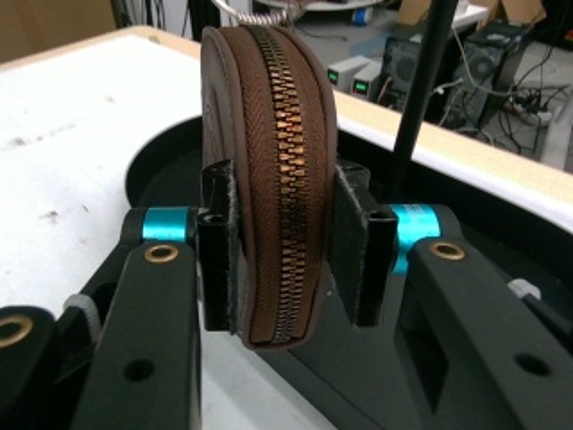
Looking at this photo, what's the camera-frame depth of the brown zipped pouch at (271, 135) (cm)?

9.6cm.

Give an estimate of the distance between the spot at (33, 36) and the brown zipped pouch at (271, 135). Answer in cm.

179.4cm.

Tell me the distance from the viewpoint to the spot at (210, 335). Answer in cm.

19.3cm.

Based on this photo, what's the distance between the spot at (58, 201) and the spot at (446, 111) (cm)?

151.4cm.

